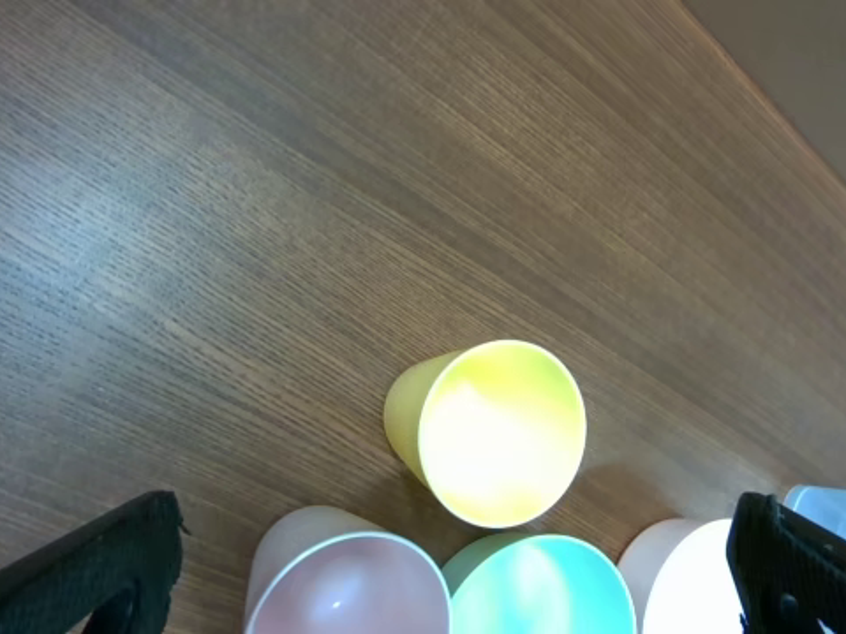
What's the sideways correction so the jaws line up with the blue bowl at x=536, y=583? Roughly is fine.
5 centimeters to the right
If the hand keeps moving straight where it points, how far until the fingertips are level with the pale yellow cup? Roughly is fine.
~18 centimeters
left or right for the pale yellow cup
Right
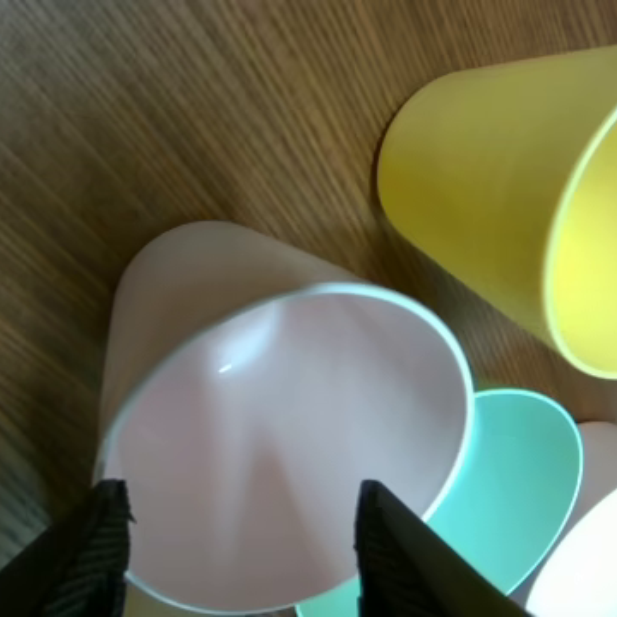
What's the sideways correction so the jaws line up with the pale yellow cup? Roughly is fine.
11 centimeters to the right
If the hand keeps moving straight where it points, how far until the fingertips are level with the pale yellow cup? Roughly is fine.
~8 centimeters
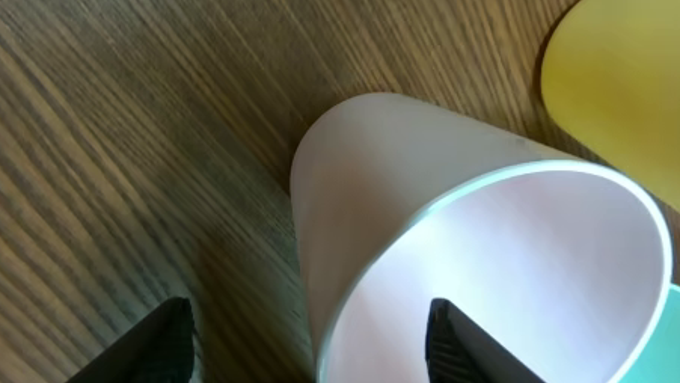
What's the sideways correction so the jaws line up with the pale yellow cup? Roughly is fine.
9 centimeters to the right
If the hand keeps moving straight where it points, how far until the fingertips are level with the pale yellow cup? Roughly is fine.
~4 centimeters
